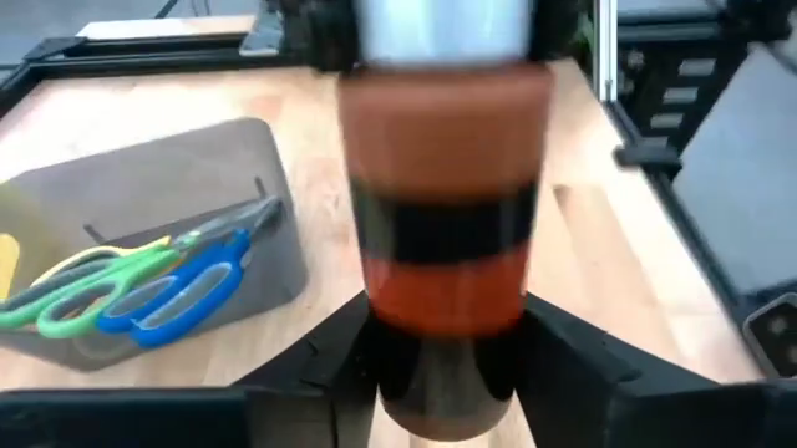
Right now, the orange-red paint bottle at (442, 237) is 46 mm from the gripper tips.
